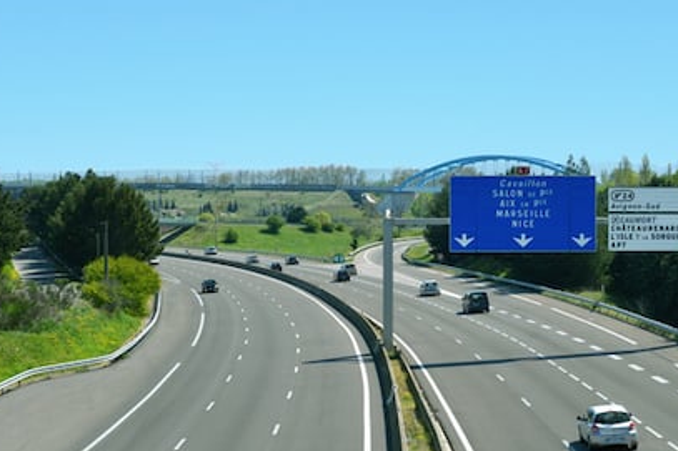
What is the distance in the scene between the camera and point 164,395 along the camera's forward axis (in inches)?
1910

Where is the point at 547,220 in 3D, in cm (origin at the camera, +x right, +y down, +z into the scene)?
(1027, -24, 5398)

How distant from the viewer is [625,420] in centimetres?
3326

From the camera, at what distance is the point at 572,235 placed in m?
54.0

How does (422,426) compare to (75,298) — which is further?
(75,298)

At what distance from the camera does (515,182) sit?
177 ft

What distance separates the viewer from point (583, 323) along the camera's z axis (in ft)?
224

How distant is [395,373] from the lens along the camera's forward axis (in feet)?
162

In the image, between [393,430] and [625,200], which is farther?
[625,200]

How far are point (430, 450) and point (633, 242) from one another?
26.5 meters

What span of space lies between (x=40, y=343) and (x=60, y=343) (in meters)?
1.59

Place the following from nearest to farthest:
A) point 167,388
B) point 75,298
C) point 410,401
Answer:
point 410,401 < point 167,388 < point 75,298

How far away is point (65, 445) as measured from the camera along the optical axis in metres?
37.5

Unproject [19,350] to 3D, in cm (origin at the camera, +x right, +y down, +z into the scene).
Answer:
(-1648, 642, 5830)

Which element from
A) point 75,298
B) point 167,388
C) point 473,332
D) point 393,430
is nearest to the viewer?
point 393,430

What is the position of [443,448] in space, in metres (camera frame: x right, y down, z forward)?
(2.90, 6.14, 30.51)

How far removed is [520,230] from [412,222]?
255 inches

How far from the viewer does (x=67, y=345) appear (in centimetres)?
6328

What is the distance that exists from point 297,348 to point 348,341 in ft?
11.5

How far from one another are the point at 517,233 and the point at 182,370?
18252mm

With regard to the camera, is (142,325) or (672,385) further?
(142,325)

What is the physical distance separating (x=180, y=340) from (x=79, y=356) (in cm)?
1001

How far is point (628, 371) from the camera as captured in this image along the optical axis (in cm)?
4887
